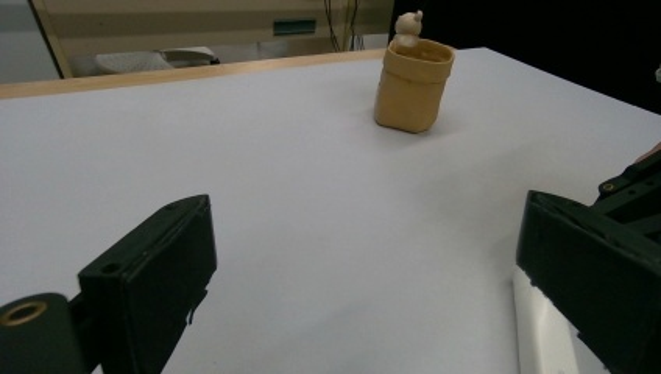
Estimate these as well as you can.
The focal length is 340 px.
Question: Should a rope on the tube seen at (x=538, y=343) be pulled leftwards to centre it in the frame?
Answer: yes

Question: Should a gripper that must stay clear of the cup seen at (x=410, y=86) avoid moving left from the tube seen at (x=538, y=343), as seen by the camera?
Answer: yes

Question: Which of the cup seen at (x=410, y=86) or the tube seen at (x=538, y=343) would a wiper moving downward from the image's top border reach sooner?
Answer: the cup

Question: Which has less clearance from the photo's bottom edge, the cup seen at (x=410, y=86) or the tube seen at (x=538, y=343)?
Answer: the tube

